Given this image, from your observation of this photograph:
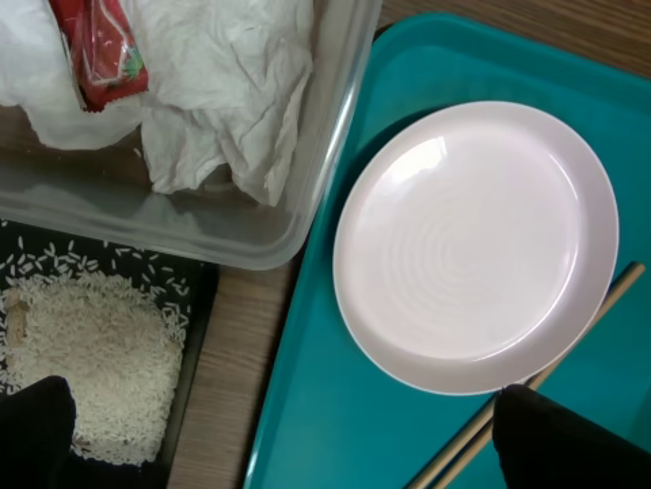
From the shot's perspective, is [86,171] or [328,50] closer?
[328,50]

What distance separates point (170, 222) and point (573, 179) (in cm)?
25.7

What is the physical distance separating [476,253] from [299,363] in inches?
5.51

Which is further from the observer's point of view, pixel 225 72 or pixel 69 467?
pixel 69 467

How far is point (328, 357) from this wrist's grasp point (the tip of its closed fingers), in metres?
0.210

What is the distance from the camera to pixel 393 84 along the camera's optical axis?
272 mm

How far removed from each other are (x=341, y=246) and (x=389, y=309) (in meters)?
0.059

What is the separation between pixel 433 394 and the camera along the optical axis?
1.054 ft

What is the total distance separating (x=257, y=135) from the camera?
227mm

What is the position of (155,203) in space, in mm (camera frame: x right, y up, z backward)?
(-91, 22, -230)

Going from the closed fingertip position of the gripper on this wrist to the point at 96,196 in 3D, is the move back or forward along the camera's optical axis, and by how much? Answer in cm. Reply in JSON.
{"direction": "forward", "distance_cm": 11.2}

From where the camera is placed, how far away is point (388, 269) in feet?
0.961

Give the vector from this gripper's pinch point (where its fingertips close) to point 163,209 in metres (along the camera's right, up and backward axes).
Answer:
(-0.071, 0.051, -0.119)

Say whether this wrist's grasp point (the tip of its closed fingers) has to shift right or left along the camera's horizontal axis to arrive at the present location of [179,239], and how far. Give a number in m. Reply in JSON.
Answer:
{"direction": "left", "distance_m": 0.049}

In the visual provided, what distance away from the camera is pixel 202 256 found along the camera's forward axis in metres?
0.175

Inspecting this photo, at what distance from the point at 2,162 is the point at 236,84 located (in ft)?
0.459

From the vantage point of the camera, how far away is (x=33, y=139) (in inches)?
9.39

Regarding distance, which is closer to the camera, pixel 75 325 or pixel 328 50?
pixel 328 50

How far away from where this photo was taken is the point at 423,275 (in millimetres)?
299

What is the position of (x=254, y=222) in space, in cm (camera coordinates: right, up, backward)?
(-3.7, 1.1, -22.4)

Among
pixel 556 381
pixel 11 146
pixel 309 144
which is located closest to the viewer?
pixel 309 144

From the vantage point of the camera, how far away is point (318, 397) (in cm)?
30.5

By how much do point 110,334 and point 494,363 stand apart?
0.260 metres

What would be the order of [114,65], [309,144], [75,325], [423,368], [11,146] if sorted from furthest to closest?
1. [423,368]
2. [75,325]
3. [11,146]
4. [114,65]
5. [309,144]

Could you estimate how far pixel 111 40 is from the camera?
20.8 cm

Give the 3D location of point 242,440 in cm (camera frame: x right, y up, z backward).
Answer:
(-5.8, -13.7, -30.2)

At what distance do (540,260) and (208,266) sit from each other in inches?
8.83
